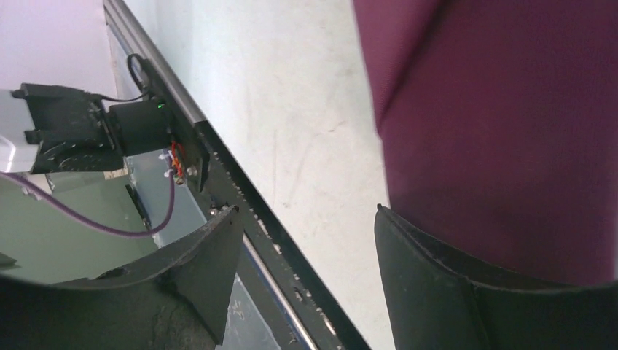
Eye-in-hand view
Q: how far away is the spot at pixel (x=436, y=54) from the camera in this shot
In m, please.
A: The distance from the camera to the spot at pixel (x=436, y=54) is 0.127 m.
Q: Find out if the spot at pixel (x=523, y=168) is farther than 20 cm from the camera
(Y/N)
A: N
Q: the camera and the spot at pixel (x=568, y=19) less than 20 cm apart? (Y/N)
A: Y
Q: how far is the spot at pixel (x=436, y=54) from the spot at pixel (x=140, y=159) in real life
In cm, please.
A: Between the spot at pixel (x=140, y=159) and the spot at pixel (x=436, y=54), the distance is 67.6 cm.
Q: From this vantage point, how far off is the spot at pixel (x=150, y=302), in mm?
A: From the lens, the spot at pixel (x=150, y=302) is about 63 mm away.
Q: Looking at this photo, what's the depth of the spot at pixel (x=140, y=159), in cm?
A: The camera is separated from the spot at pixel (x=140, y=159) by 66.1 cm.
